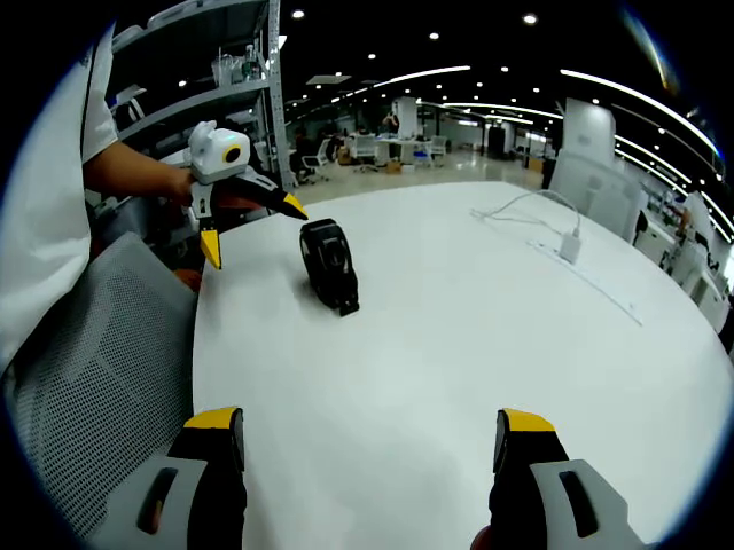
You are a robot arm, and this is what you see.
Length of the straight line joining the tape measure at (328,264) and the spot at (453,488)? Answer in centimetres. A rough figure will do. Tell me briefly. Estimated: 23 cm.
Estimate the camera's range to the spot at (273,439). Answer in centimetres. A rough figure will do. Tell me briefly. Approximately 15 cm.
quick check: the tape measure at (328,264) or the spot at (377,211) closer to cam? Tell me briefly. the tape measure at (328,264)
